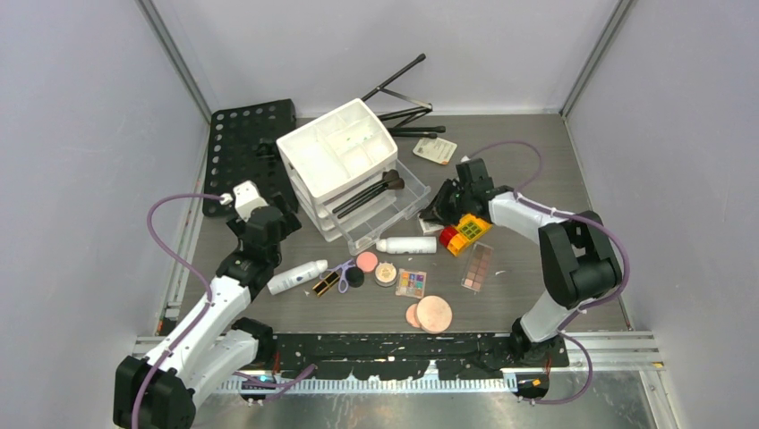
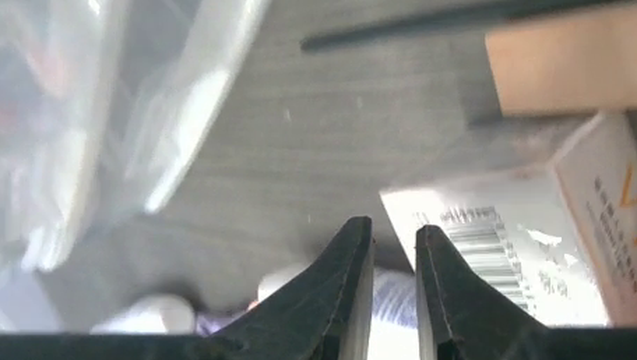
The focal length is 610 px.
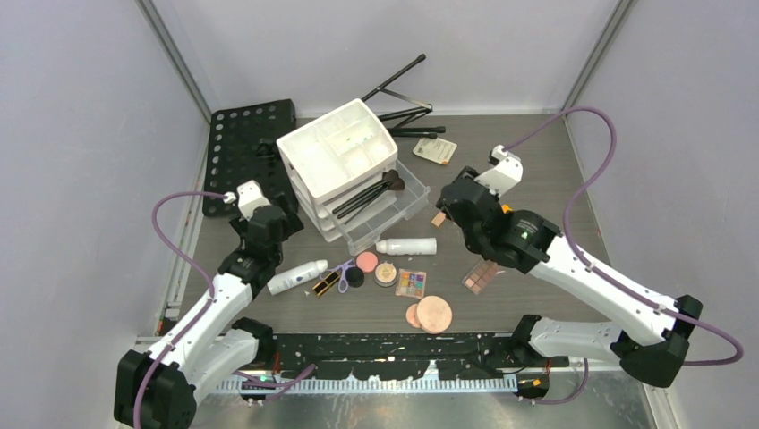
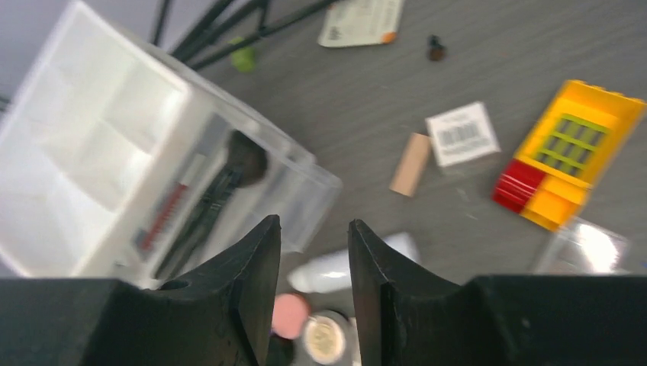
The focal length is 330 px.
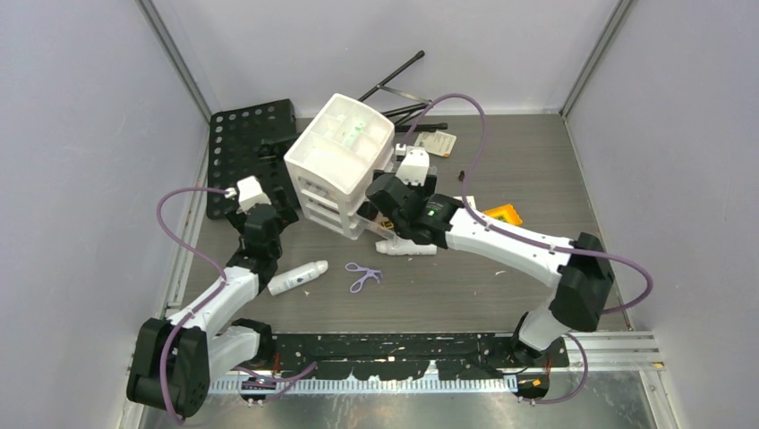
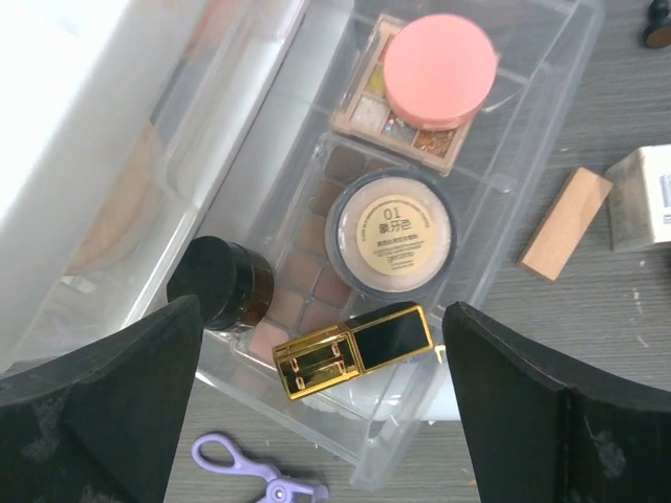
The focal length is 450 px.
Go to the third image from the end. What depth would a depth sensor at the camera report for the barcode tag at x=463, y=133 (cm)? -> Around 34.0 centimeters.
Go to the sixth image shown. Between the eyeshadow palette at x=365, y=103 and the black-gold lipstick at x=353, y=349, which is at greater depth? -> The eyeshadow palette, by depth.
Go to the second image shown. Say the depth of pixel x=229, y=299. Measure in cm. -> 39.0 centimeters or so.
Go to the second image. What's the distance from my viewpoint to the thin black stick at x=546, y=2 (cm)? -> I'd say 15.9 centimeters.
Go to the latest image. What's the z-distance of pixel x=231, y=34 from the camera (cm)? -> The depth is 17.3 centimeters.
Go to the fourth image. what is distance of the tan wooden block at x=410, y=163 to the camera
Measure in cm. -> I'd estimate 39.4 centimeters.
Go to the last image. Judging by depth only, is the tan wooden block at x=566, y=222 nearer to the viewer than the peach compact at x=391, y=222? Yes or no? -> No
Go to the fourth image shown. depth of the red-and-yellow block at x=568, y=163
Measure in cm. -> About 32.9 centimeters from the camera.
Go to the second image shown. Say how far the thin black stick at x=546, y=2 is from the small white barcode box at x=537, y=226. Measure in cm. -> About 6.5 centimeters, straight-line.
